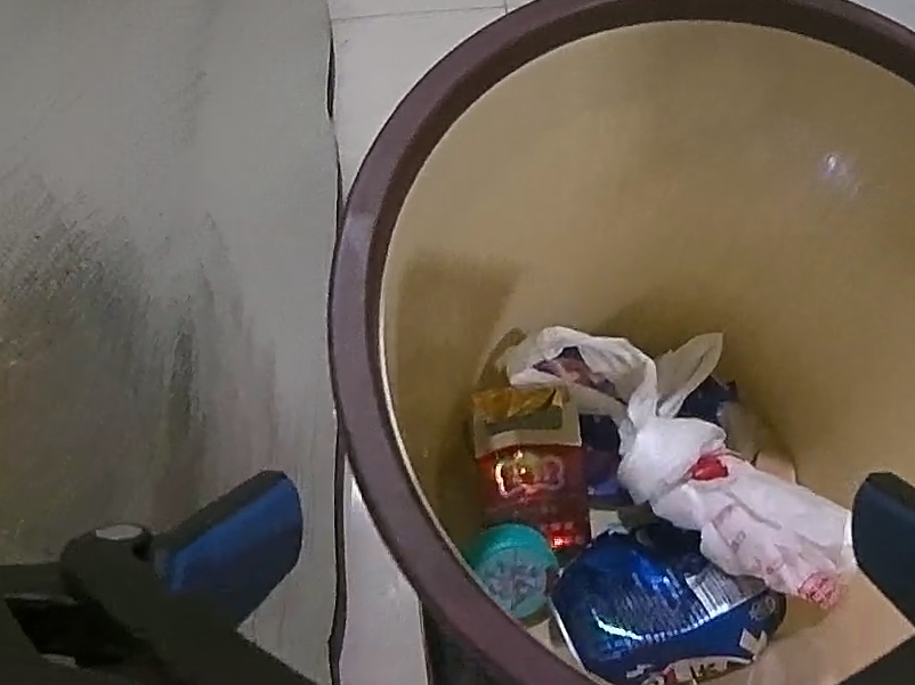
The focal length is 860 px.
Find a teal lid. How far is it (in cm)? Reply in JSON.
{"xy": [511, 576], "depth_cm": 37.8}
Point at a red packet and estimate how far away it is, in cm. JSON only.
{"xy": [534, 479], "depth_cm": 40.0}
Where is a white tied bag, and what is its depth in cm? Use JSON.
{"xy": [728, 479], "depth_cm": 39.0}
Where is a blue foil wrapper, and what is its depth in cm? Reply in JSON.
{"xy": [671, 616], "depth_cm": 37.1}
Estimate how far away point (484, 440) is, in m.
0.399
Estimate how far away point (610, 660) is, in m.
0.362
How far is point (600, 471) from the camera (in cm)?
41.1
